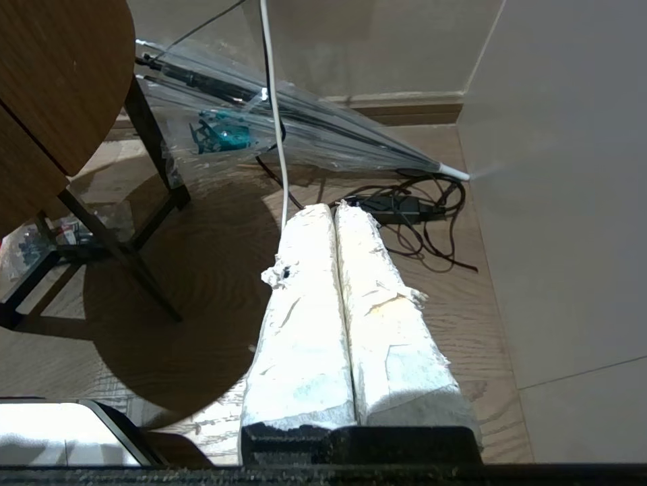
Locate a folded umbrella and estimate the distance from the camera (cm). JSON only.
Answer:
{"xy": [300, 129], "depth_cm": 76.6}

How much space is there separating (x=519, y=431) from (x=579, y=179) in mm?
379

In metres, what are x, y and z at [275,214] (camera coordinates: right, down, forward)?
(-0.091, -0.052, 0.800)

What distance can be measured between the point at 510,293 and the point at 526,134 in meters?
0.235

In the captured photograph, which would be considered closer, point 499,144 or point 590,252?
point 590,252

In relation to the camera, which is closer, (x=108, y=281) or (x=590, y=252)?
(x=590, y=252)

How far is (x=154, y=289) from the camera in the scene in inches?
23.20

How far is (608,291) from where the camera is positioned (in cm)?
45.9

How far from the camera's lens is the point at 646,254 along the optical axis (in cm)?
40.8

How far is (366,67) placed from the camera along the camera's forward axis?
75.7 centimetres

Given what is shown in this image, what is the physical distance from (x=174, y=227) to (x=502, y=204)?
562 mm

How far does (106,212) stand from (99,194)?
4.8 cm

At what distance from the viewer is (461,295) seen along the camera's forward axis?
73.6 cm

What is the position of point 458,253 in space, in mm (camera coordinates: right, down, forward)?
(230, 19, 764)

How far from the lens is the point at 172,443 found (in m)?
0.622

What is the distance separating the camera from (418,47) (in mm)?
724

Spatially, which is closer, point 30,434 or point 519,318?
point 30,434

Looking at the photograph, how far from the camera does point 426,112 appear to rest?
861 mm
